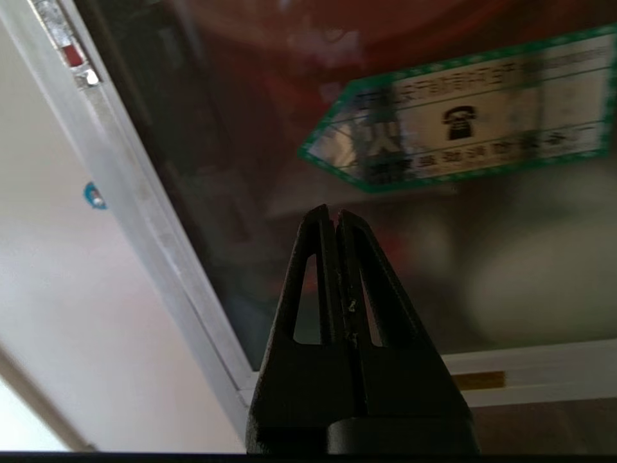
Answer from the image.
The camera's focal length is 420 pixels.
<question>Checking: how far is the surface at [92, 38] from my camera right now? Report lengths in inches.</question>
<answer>12.9</answer>
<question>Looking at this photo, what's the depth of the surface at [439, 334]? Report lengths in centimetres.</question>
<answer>48.4</answer>
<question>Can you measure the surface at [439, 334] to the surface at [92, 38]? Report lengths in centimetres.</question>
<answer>45.0</answer>
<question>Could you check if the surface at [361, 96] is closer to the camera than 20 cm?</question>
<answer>No</answer>
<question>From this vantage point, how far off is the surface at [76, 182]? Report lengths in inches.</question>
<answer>26.2</answer>
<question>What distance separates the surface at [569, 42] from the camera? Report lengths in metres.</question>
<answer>0.306</answer>
